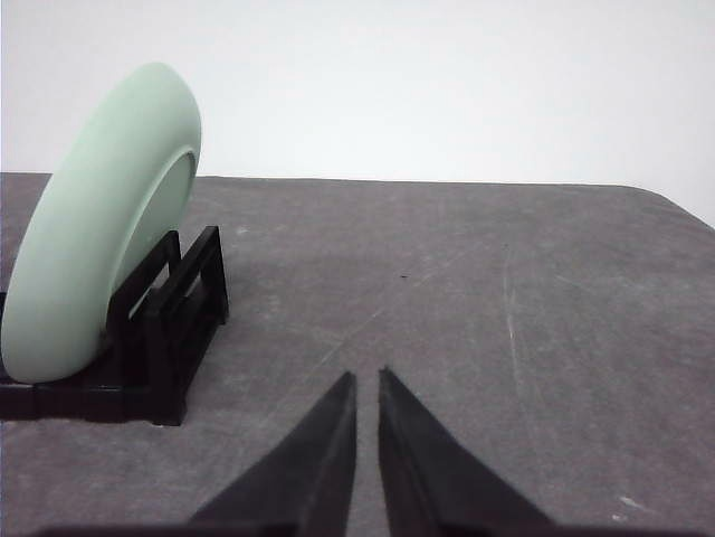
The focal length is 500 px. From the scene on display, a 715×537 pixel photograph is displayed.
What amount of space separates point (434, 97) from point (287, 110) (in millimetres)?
196

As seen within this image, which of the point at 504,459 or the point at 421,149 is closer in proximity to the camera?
the point at 504,459

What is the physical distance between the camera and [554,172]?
72.5 centimetres

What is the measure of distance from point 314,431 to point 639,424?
0.286 metres

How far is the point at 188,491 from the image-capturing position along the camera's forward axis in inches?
10.10

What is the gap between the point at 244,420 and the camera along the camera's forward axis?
30.1 cm

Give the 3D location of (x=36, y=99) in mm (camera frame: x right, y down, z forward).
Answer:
(-434, -221, 665)

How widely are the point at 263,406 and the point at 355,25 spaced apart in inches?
19.95

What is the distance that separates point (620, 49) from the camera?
0.652 metres

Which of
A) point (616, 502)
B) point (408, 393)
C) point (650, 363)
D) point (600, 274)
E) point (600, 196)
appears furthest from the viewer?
point (600, 196)

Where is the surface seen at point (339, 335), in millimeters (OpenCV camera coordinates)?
(-21, 51, 380)

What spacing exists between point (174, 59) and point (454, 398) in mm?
563

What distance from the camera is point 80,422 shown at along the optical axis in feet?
0.967

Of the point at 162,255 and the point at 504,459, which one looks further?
the point at 162,255

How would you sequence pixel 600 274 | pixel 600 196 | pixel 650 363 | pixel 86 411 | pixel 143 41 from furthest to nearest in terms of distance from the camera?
pixel 600 196 → pixel 143 41 → pixel 600 274 → pixel 650 363 → pixel 86 411

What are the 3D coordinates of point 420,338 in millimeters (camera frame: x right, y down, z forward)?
(40, 54, 381)

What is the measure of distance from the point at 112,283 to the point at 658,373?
0.352m

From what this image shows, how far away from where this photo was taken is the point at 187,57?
25.47 inches

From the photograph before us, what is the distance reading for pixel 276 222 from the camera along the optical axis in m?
0.570

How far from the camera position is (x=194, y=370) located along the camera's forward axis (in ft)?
1.098

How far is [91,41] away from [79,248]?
542 millimetres

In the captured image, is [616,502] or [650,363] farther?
[650,363]

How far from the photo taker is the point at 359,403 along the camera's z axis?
0.316 metres
